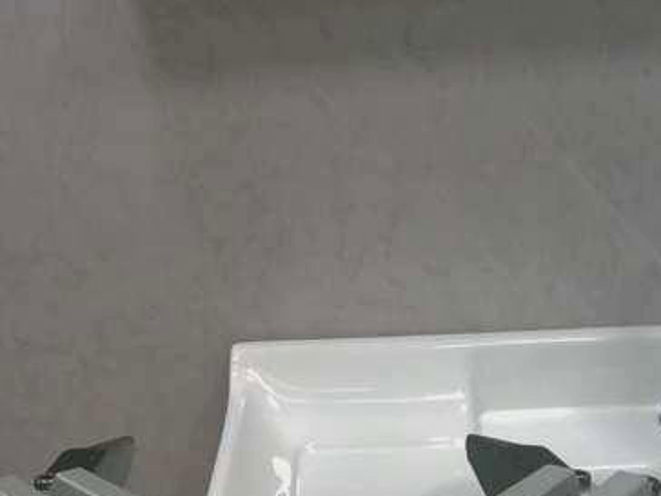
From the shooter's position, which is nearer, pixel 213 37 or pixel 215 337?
pixel 213 37

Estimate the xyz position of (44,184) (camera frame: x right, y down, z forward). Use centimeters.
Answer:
(-25.3, -5.7, 61.7)

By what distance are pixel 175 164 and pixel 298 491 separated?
0.963 ft

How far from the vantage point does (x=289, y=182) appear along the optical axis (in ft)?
2.058

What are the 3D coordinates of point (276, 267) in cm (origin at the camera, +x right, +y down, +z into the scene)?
(-4.9, 1.8, 64.4)

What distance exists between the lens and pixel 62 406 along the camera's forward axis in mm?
667

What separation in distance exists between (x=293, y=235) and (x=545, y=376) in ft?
0.842

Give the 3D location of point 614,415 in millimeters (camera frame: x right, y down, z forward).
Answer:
(248, 147, 646)

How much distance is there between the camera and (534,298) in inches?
26.15

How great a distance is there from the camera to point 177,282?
0.643m

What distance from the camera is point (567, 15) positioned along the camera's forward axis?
1.998 ft

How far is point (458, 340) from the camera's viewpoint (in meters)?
0.650

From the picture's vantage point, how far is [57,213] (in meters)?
0.623

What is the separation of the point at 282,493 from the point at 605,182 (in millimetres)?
380

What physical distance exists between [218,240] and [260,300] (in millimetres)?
67

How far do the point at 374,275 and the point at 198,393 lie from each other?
20.1cm

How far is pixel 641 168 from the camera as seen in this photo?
642 mm

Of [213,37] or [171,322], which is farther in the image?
[171,322]

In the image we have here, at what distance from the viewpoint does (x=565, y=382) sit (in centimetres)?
65.1

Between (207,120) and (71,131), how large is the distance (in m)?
0.119
